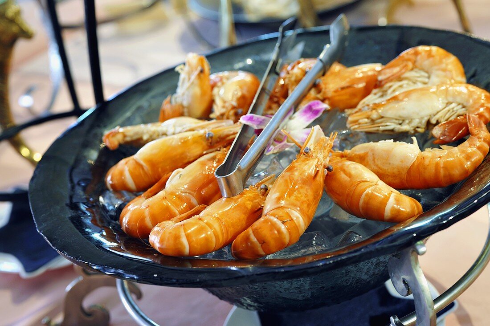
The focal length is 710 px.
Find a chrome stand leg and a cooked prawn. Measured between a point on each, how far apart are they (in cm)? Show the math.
Chrome stand leg: at (412, 284), depth ≈ 51.8 cm
Cooked prawn: at (166, 156), depth ≈ 63.6 cm
Offset in the image plane ≈ 21.3 cm
Depth offset = 63.6 - 51.8 = 11.8 cm
Straight-line distance = √(offset in the image plane² + depth offset²) = √(21.3² + 11.8²) = 24.4 cm
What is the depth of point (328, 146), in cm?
58.6
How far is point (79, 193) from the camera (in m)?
0.640
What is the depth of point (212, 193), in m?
0.595
